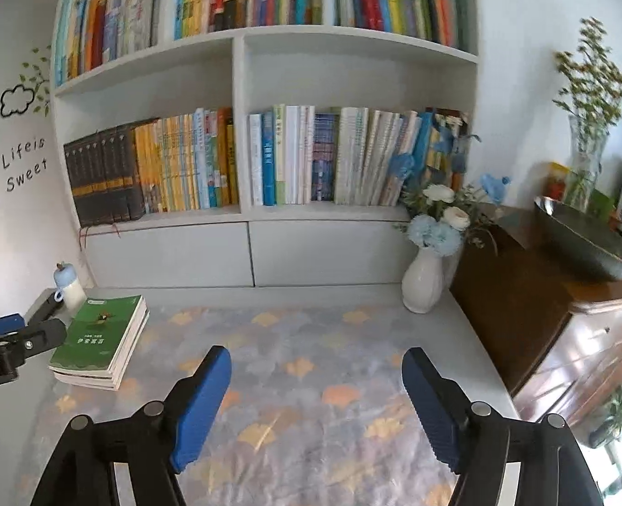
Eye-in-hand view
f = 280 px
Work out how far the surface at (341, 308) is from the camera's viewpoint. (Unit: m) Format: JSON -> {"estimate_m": 0.618}
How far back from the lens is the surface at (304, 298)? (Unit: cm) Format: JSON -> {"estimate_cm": 64.9}
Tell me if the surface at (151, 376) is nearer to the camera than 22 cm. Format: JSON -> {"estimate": false}
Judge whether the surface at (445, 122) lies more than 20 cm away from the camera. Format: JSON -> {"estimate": true}
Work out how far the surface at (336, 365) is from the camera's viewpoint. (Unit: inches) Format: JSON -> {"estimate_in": 18.5}
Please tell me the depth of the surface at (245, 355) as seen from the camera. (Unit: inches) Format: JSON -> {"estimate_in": 19.2}
